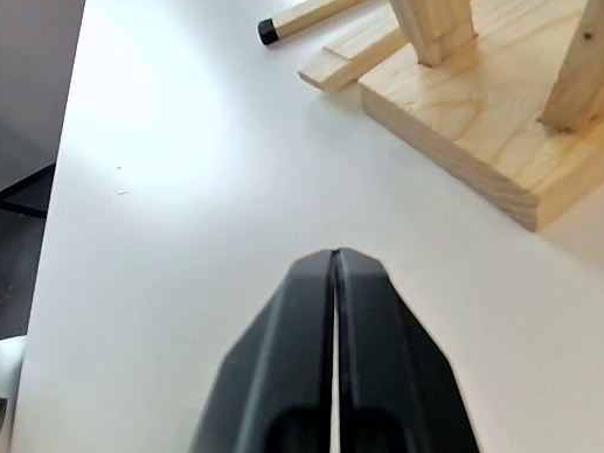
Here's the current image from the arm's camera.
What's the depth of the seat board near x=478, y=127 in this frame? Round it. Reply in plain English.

I'd estimate 7 in.

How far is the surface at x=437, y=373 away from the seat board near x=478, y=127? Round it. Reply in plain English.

They're about 6 in apart.

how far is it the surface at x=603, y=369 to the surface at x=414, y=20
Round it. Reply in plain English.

About 7 in, straight-line.

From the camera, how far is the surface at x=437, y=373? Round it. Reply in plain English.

Its depth is about 2 in.

